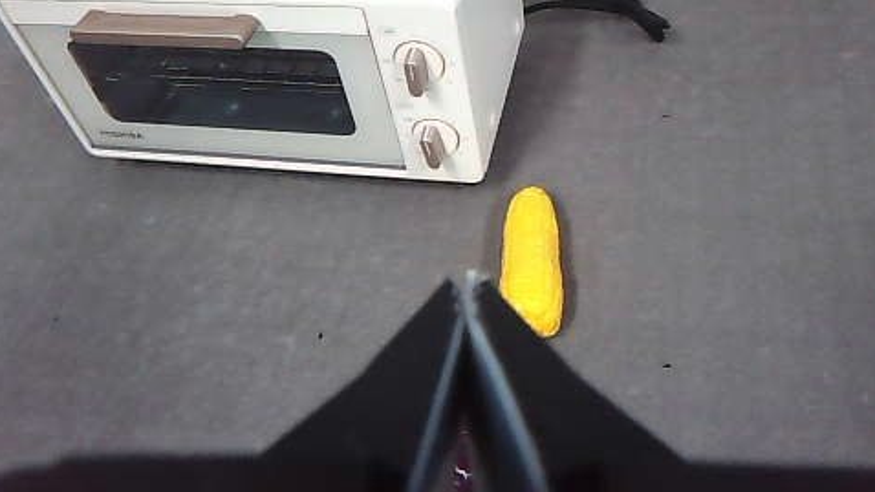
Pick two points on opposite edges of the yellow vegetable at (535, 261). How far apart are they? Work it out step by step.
Physical size ≈ 4.1 cm
Endpoints: (502, 261), (559, 261)
Size in pixels = 559 - 502 = 57 px
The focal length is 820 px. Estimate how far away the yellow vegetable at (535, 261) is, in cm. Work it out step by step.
Distance from the camera = focal length × physical size / size in pixels = 820 × 4.1 / 57 = 59.0 cm
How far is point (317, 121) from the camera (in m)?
0.65
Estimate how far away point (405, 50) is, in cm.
56.8
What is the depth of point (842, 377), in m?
0.54
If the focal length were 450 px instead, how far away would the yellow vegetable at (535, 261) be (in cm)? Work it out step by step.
Distance from the camera = focal length × physical size / size in pixels = 450 × 4.1 / 57 = 32.4 cm
